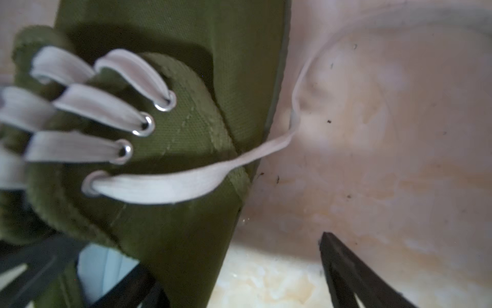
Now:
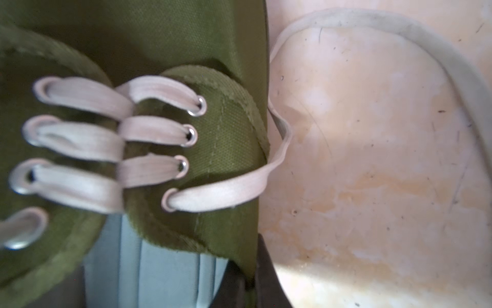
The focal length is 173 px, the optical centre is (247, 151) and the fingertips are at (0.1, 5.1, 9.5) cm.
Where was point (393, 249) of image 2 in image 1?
[449, 242]
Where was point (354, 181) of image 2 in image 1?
[419, 170]
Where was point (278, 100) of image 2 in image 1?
[347, 72]
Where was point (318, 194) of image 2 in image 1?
[377, 180]
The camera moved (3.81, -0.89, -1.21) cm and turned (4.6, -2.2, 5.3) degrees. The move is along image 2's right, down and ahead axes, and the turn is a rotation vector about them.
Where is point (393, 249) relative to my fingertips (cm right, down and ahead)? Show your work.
In image 1: (449, 242)
Lens distortion: small
Corrected for the turn = (449, 242) rotated by (-4.6, 2.2, -5.3) degrees = (484, 244)
Parallax in x = 484 - 393 = 91 px
Pixels from centre = 484 - 247 = 237 px
Depth = (focal length · move right - pixels from centre · move ahead) / parallax = (173 · 3.81 - 237 · (-1.21)) / 91 = (659.13 - (-286.77)) / 91 = 945.9 / 91 = 10.4 cm
Right of the camera ≈ 8.9 cm
Down from the camera ≈ 5.5 cm
Offset = (right, down, depth) - fingertips = (8.9, 5.5, 10.4) - (0.1, 5.1, 9.5) = (8.8, 0.4, 0.9) cm
Between the fingers? no
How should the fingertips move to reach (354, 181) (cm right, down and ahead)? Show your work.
In image 1: (419, 170)
Lens distortion: small
Corrected for the turn = (419, 170) rotated by (-4.6, 2.2, -5.3) degrees = (436, 168)
Parallax in x = 436 - 354 = 82 px
Pixels from centre = 436 - 247 = 189 px
Depth = (focal length · move right - pixels from centre · move ahead) / parallax = (173 · 3.81 - 189 · (-1.21)) / 82 = (659.13 - (-228.69)) / 82 = 887.82 / 82 = 10.8 cm
Right of the camera ≈ 6.7 cm
Down from the camera ≈ 1.7 cm
Offset = (right, down, depth) - fingertips = (6.7, 1.7, 10.8) - (0.1, 5.1, 9.5) = (6.6, -3.4, 1.3) cm
Between the fingers? no
